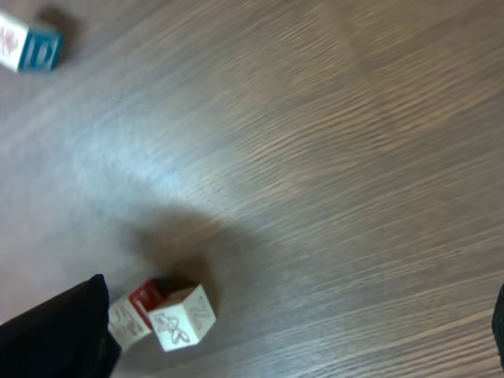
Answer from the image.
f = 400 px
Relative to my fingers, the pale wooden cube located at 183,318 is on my left.
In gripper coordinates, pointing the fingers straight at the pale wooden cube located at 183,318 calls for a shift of 3.2 inches left and 5.5 inches down.
